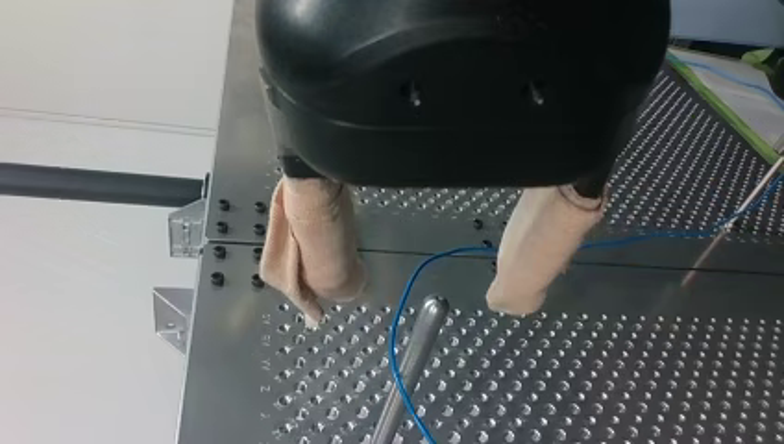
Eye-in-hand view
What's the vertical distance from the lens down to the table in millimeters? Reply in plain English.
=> The camera is 330 millimeters above the table.
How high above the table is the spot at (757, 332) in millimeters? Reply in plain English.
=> Relative to the table, the height of the spot at (757, 332) is 0 millimeters.
